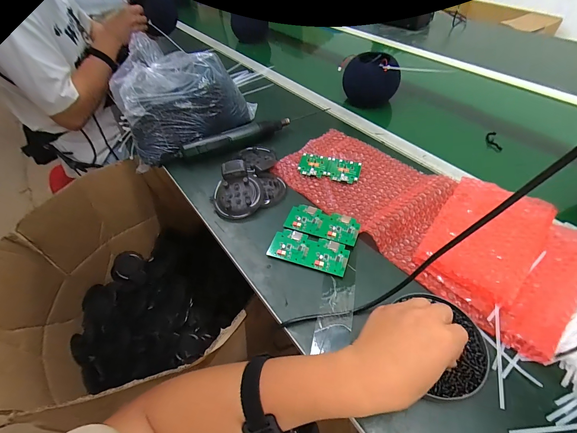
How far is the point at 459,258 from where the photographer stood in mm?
382

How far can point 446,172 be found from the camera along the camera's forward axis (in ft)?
1.749

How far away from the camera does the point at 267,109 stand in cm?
71.0

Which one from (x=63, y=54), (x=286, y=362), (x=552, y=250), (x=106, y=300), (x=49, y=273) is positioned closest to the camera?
(x=286, y=362)

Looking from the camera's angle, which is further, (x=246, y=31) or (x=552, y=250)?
(x=246, y=31)

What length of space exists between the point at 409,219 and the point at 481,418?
0.834ft

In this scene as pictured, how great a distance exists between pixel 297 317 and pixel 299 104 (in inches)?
21.37

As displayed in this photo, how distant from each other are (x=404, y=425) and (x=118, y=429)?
280 mm

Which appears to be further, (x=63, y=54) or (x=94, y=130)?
(x=94, y=130)

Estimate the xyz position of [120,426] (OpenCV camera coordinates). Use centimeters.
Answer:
(-16.1, 20.1, 27.2)

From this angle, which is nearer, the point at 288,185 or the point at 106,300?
the point at 288,185

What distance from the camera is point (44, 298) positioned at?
0.821 m

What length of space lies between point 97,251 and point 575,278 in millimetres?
1040

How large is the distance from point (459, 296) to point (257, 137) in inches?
18.18

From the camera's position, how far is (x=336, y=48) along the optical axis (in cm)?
135.2

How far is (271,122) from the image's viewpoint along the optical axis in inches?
24.43

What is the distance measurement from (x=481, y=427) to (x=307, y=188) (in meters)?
0.385

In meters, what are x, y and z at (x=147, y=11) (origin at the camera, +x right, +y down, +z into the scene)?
(-0.409, -0.596, 0.825)

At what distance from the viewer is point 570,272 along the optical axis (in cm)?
36.2

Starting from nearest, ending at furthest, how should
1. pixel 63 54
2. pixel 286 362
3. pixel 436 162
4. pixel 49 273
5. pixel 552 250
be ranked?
pixel 286 362
pixel 552 250
pixel 436 162
pixel 63 54
pixel 49 273

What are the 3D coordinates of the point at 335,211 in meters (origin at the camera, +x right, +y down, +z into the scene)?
(0.079, -0.008, 0.480)

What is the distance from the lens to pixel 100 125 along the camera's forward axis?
82.4 centimetres

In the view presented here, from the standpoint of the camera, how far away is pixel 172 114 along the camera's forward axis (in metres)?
0.547
